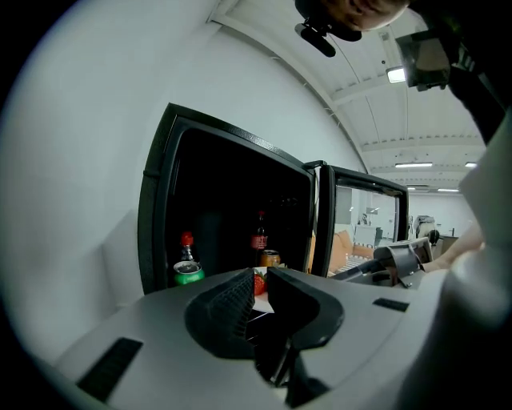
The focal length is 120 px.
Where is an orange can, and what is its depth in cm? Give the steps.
Pixel: (269, 258)
Edges: (260, 258), (280, 258)
Apparent span = 280 - 260 = 20 px
Physical span ≈ 5.8 cm
Distance = focal length × physical span / apparent span = 120 × 5.8 / 20 = 34.8 cm
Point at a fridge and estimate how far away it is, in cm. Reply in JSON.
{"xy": [322, 207], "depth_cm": 28.9}
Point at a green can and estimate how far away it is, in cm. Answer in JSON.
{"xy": [187, 271], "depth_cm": 18.7}
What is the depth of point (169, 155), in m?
0.13
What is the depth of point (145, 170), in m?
0.12
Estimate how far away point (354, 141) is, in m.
2.09
